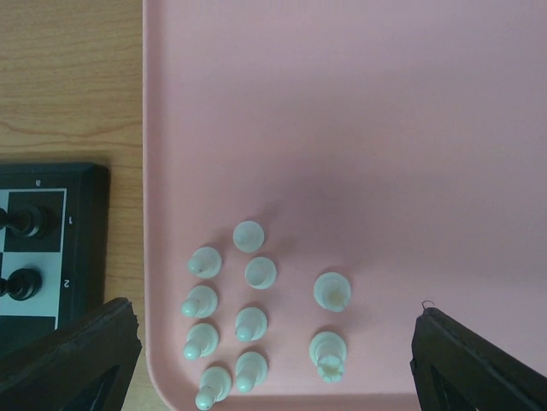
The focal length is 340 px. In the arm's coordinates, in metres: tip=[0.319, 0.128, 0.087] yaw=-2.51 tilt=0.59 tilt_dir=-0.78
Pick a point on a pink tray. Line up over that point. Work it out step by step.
Pink tray: pixel (374, 128)
Where the gripper would land: (293, 293)
Error right in the picture ~ 0.042 m
Error up in the picture ~ 0.083 m
Picture right, in the arm's axes = (cos(yaw), sin(yaw)) = (cos(-2.51), sin(-2.51)) = (-0.807, -0.590)
Picture up, in the arm's axes = (-sin(yaw), cos(yaw)) = (0.590, -0.807)
Move = error right * picture right + error up * picture up = 0.042 * (-0.807, -0.590) + 0.083 * (0.590, -0.807) = (0.015, -0.092) m
Target = tip + move = (0.319, 0.128) + (0.015, -0.092) = (0.334, 0.036) m
Length of the move = sqrt(0.015**2 + (-0.092)**2) = 0.093 m
Already lined up (within 0.02 m)? 0.093 >= 0.02, so no
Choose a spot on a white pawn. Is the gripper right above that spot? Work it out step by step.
White pawn: pixel (215, 383)
Where the gripper would land: (293, 293)
Error right in the picture ~ -0.037 m
Error up in the picture ~ -0.042 m
Picture right, in the arm's axes = (cos(yaw), sin(yaw)) = (cos(-2.51), sin(-2.51)) = (-0.807, -0.590)
Picture up, in the arm's axes = (-sin(yaw), cos(yaw)) = (0.590, -0.807)
Move = error right * picture right + error up * picture up = -0.037 * (-0.807, -0.590) + (-0.042) * (0.590, -0.807) = (0.005, 0.056) m
Target = tip + move = (0.319, 0.128) + (0.005, 0.056) = (0.324, 0.184) m
Length of the move = sqrt(0.005**2 + 0.056**2) = 0.056 m
Lined up (within 0.02 m)? 0.056 >= 0.02, so no
